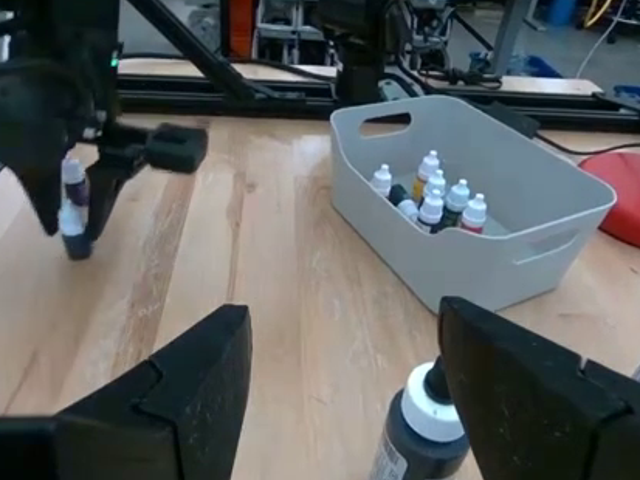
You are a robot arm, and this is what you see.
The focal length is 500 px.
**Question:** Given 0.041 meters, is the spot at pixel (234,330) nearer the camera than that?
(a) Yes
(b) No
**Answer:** b

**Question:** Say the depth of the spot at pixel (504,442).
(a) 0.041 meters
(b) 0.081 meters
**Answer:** b

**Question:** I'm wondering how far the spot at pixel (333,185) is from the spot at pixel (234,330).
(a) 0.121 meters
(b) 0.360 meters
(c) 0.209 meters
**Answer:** b

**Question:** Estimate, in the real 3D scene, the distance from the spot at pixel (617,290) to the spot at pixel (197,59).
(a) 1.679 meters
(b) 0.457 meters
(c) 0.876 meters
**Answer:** b

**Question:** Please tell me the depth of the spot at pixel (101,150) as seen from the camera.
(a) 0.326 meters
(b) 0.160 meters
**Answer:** a

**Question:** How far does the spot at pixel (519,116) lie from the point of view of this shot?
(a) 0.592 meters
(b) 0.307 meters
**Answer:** a

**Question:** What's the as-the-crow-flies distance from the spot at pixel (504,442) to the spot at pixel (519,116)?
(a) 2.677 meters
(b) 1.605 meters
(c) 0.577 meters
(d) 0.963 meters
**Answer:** c

